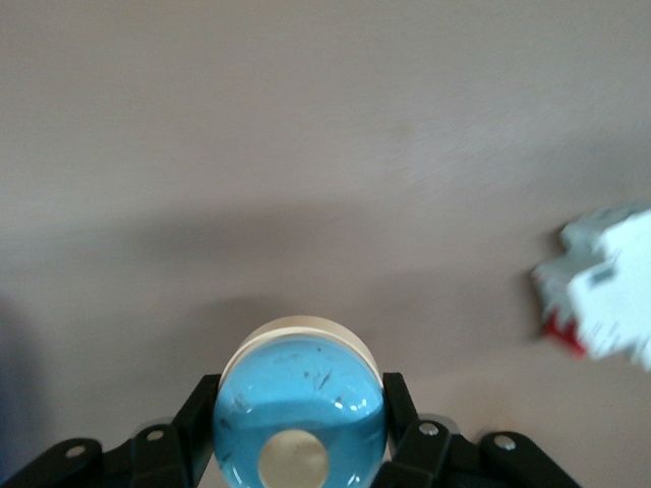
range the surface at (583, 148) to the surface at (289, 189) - 16.8 cm
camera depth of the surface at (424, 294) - 23.2 cm
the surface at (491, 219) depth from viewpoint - 22.6 cm
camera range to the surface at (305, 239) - 22.8 cm
